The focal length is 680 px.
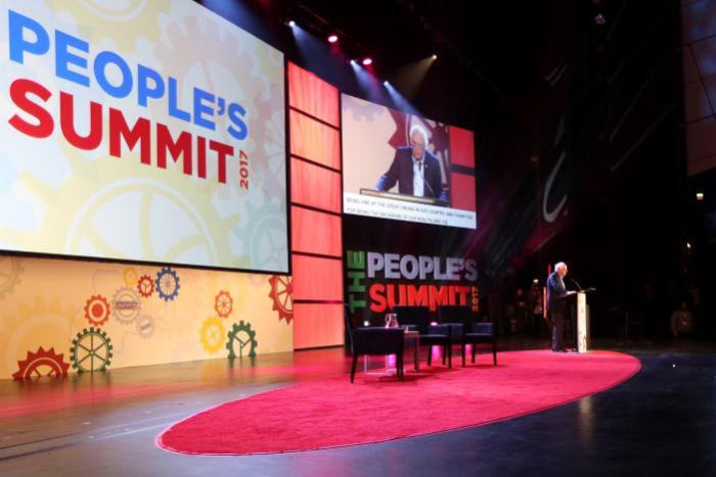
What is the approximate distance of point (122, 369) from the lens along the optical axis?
330 inches

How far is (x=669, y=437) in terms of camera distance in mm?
3436

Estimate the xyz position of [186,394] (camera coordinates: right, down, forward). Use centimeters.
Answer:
(-144, 131, 571)

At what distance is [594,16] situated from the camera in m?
13.7

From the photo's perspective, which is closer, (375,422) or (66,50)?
(375,422)

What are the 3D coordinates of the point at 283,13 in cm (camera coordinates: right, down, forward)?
(-127, -386, 1169)

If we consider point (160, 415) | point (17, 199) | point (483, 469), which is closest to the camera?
point (483, 469)

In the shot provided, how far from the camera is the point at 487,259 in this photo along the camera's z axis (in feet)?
55.3

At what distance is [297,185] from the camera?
11766 mm

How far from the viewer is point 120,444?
3580mm

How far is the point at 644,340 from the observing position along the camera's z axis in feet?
40.8

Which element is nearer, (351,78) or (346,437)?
(346,437)

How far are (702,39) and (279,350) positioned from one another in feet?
28.7

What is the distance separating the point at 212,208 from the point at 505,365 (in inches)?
176

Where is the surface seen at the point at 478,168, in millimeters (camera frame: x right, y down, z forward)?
(2948, -1731, 16703)

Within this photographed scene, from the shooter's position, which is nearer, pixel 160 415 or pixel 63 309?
pixel 160 415

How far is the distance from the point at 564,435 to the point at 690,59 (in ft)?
34.0

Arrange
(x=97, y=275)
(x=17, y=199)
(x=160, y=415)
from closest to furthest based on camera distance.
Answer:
1. (x=160, y=415)
2. (x=17, y=199)
3. (x=97, y=275)

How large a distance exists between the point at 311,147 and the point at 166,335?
4516 mm

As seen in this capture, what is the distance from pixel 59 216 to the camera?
7.36m

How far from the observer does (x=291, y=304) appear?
11.5 metres

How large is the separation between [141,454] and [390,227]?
11.3 m

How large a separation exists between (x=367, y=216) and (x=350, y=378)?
261 inches
